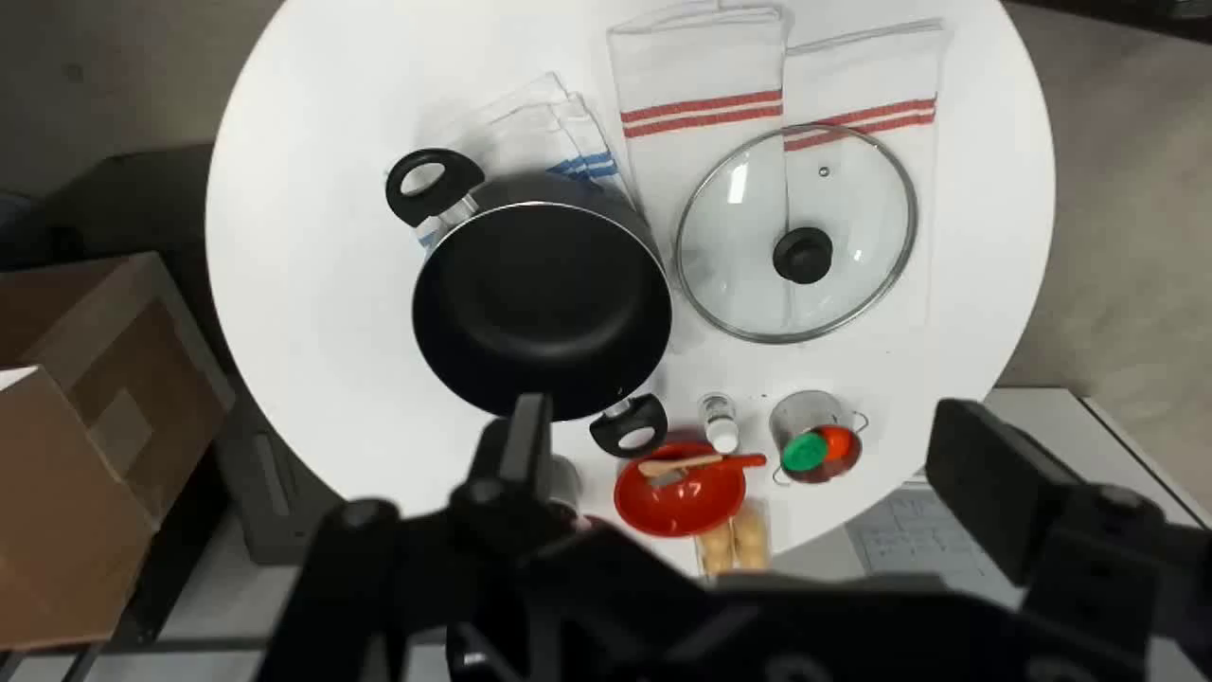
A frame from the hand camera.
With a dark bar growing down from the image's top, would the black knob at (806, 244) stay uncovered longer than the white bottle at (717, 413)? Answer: No.
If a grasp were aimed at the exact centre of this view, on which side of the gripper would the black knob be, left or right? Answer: Right.
